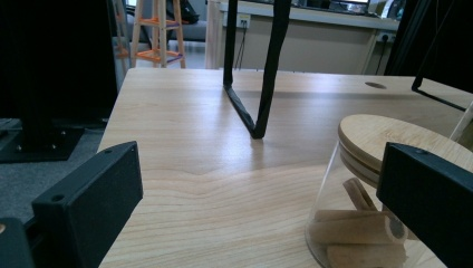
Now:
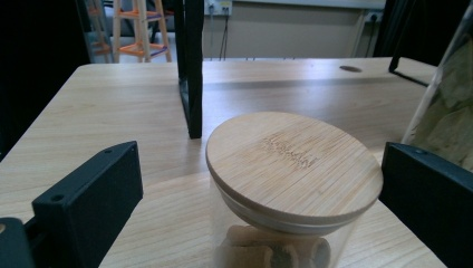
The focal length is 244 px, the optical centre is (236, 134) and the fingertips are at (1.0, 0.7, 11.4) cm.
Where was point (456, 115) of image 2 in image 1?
out of view
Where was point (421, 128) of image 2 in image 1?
[463, 140]
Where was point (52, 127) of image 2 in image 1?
[129, 122]
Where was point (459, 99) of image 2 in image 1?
out of view
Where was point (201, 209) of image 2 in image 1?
[284, 196]
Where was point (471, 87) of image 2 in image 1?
out of view
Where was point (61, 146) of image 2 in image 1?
[143, 138]
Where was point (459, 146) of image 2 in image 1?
out of view
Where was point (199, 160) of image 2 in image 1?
[266, 157]
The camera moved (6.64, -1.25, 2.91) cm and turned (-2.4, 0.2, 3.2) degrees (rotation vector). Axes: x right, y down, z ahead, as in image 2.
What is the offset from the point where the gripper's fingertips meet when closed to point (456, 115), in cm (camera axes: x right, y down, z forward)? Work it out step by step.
Same point in image 1: out of view, so can't triangulate
Depth by eye ≈ 24.3 cm
Right of the camera ≈ 22.3 cm
Down from the camera ≈ -1.9 cm
From the fingertips = (right, down, depth) - fingertips = (22.3, -1.9, 24.3) - (1.0, 0.7, 11.4) = (21.3, -2.6, 12.9) cm
Would the fingertips close on that exact spot? no
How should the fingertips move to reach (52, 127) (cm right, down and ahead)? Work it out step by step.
Same point in image 1: (129, 122)
Lens distortion: small
Corrected for the turn = (129, 122) rotated by (2.4, -0.2, -3.2) degrees = (127, 118)
Disparity in x = 127 - 52 = 75 px
Pixels from centre = 127 - 236 = -109 px
Depth = (focal length · move right - pixels from centre · move ahead) / disparity = (244 · 6.64 - (-109) · 2.91) / 75 = (1620.16 - (-317.19)) / 75 = 1937.35 / 75 = 25.8 cm
Right of the camera ≈ -19.6 cm
Down from the camera ≈ -0.7 cm
From the fingertips = (right, down, depth) - fingertips = (-19.6, -0.7, 25.8) - (1.0, 0.7, 11.4) = (-20.6, -1.4, 14.4) cm
Would the fingertips close on that exact spot? no
